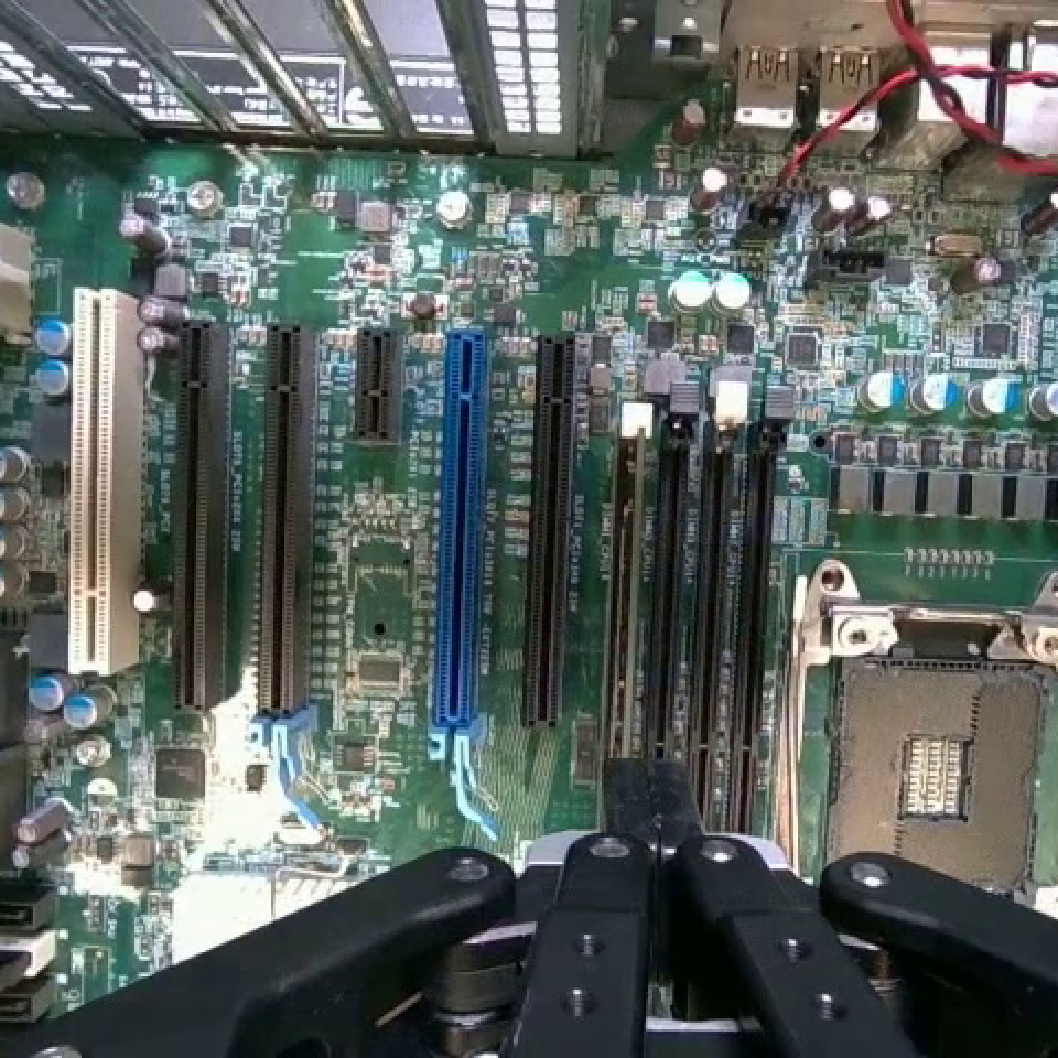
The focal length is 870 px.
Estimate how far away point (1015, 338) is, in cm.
20.3
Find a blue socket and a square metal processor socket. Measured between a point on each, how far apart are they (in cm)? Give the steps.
Blue socket: at (459, 532), depth ~ 19.7 cm
Square metal processor socket: at (937, 750), depth ~ 20.7 cm
Offset in the image plane ~ 12.5 cm
Depth offset = 20.7 - 19.7 = 1.0 cm
Straight-line distance = sqrt(offset in the image plane**2 + depth offset**2) = sqrt(12.5**2 + 1.0**2) = 12.5 cm
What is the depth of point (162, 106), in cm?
18.3
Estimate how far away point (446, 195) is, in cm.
19.8
